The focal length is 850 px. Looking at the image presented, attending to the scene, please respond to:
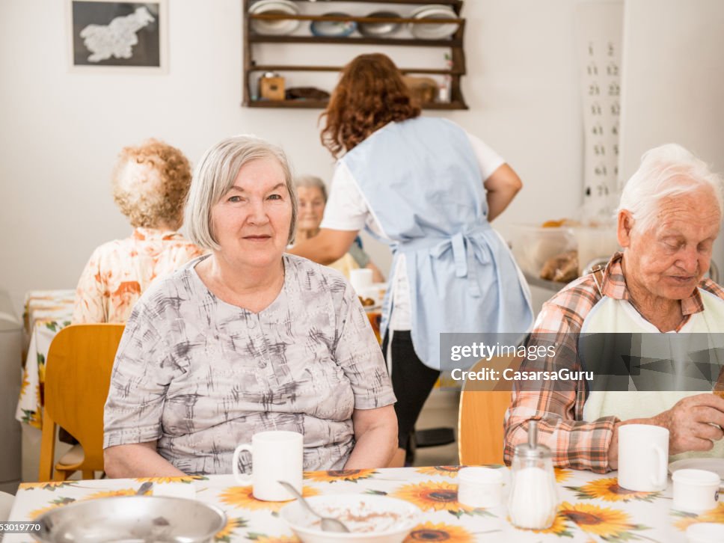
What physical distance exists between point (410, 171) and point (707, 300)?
3.49 feet

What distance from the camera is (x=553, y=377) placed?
145cm

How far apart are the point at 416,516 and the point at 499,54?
373 centimetres

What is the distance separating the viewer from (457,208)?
252 cm

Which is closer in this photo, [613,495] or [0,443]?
[613,495]

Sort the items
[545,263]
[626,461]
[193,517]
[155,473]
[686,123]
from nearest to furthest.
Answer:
[193,517]
[626,461]
[155,473]
[545,263]
[686,123]

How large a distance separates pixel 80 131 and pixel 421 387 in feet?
7.73

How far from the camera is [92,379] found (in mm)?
2026

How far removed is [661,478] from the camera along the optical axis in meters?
1.18

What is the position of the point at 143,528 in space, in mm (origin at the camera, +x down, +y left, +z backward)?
(307, 260, -1019)

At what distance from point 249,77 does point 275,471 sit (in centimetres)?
325

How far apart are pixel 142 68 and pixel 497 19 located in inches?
70.9

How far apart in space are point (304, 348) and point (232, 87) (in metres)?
2.86

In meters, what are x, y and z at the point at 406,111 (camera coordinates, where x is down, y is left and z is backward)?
(-0.48, -0.13, -2.56)

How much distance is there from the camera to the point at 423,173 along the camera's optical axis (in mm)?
2480

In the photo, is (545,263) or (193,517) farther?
(545,263)

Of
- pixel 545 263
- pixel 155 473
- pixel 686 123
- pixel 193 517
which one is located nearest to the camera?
pixel 193 517

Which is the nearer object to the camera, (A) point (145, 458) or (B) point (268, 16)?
(A) point (145, 458)

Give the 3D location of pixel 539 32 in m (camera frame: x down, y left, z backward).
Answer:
(-1.24, -0.92, -4.43)

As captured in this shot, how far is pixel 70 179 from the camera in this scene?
4075mm

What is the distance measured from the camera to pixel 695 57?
3.96 m

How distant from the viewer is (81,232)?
162 inches

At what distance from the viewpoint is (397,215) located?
8.21 feet
